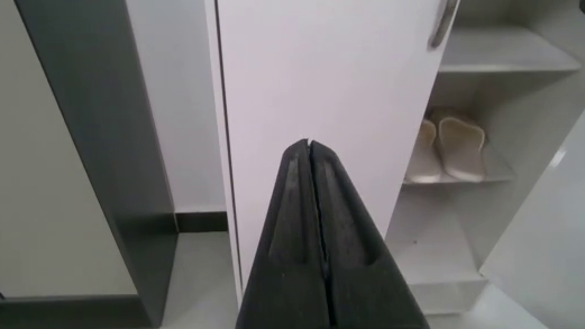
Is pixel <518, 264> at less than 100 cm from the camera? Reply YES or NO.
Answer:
YES
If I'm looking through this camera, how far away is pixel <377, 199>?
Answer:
48.9 cm
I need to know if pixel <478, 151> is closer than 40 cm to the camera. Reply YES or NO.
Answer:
NO
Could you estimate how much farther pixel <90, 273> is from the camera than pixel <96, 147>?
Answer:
10.5 cm
